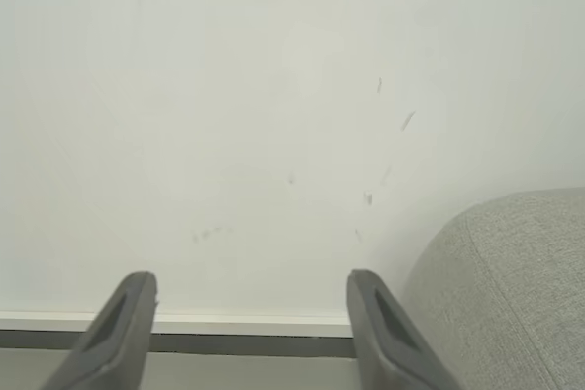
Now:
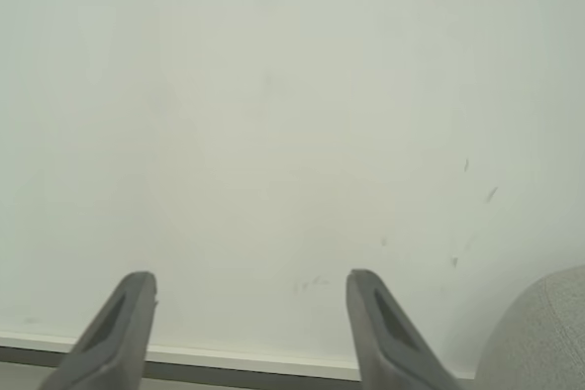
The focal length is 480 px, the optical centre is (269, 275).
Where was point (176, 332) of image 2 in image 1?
[59, 295]
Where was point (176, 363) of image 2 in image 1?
[64, 331]
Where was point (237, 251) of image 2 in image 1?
[119, 196]
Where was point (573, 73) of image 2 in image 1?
out of view
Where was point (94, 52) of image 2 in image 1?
out of view
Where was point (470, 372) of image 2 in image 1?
hidden
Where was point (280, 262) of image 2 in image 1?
[172, 207]
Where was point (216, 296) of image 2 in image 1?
[101, 251]
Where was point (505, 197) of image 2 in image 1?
[422, 121]
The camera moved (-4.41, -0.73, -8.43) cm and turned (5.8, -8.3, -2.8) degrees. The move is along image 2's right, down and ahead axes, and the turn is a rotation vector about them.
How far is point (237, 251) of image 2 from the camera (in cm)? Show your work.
Same point in image 1: (119, 196)
Lens distortion: small
Corrected for the turn = (119, 196) rotated by (-5.8, 8.3, 2.8) degrees = (196, 242)
Disparity in x = 196 - 237 = -41 px
Pixels from centre = 196 - 269 = -73 px
Depth = (focal length * move right - pixels from centre * move ahead) / disparity = (480 * (-4.41) - (-73) * (-8.43)) / (-41) = (-2116.8 - 615.39) / (-41) = -2732.19 / (-41) = 66.6 cm
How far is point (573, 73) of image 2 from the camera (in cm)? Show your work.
Same point in image 1: out of view, so can't triangulate
Depth ~ 47.9 cm
